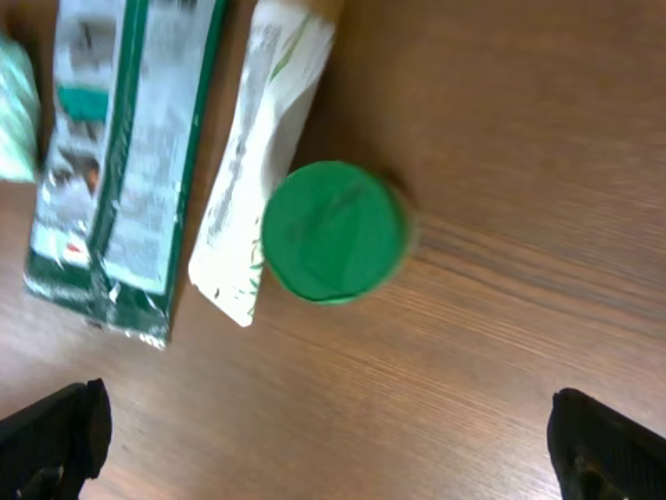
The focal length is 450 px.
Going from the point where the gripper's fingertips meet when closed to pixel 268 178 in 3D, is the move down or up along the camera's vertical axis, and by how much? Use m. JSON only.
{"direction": "up", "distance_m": 0.077}

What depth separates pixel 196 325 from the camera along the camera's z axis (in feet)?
1.08

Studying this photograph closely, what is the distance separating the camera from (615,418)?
0.08m

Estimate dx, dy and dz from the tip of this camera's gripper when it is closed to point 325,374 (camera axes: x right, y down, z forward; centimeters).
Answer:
(-0.2, 4.8, 20.7)

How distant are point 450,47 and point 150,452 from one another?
36.0 cm

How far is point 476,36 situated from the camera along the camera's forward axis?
26.0 centimetres

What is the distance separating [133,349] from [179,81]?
205mm

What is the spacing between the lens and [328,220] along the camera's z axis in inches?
8.12

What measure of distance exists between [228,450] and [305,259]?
0.642ft

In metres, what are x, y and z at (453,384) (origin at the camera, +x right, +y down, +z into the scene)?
(0.073, 0.082, 0.277)

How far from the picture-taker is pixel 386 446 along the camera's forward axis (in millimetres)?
292

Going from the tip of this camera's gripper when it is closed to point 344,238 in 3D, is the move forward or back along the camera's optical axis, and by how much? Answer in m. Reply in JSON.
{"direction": "forward", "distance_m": 0.110}

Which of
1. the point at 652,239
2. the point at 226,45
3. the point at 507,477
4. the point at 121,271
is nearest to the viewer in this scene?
the point at 652,239

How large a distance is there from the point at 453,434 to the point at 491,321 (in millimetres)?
74

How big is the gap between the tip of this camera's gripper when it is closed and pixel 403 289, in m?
0.19

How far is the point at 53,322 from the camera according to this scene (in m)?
0.37

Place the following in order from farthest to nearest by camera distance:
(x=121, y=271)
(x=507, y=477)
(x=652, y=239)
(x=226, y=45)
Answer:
(x=121, y=271)
(x=226, y=45)
(x=507, y=477)
(x=652, y=239)

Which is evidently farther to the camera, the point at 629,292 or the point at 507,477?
the point at 507,477

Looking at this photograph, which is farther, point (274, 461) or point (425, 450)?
point (274, 461)

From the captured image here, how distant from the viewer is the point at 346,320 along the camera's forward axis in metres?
0.29

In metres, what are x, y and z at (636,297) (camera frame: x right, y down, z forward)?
(0.162, 0.026, 0.245)

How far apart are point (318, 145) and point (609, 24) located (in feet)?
0.56

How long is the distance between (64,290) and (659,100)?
41.4 cm

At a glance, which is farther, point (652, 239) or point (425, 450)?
point (425, 450)

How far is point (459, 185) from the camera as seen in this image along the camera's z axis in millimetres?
268

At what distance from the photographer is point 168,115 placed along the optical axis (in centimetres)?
30.4

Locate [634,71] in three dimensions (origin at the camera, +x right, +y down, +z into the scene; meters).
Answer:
(0.158, -0.094, 0.239)
